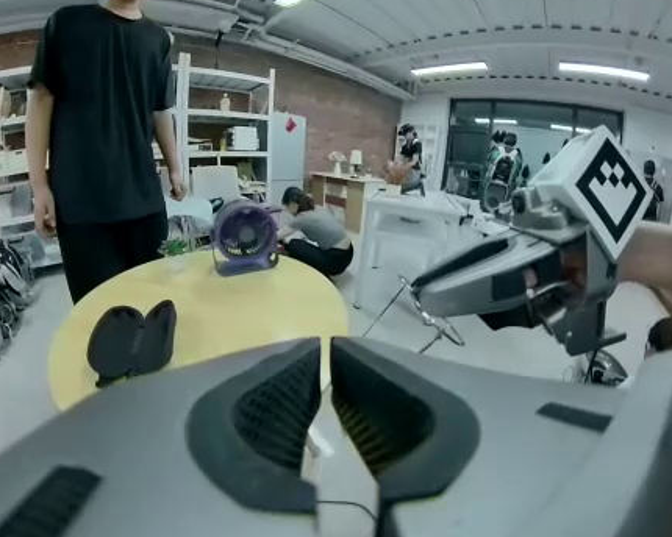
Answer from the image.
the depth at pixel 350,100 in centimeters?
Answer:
357
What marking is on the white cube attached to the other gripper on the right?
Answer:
A black diamond with a white pixelated shape
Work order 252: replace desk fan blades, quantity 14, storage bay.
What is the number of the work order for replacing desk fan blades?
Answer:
Work order 252
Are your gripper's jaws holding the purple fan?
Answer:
No, the purple fan is standing on the yellow table.
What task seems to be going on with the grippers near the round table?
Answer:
The grippers seem to be held near a round table with an open black case on it, perhaps to handle the case.
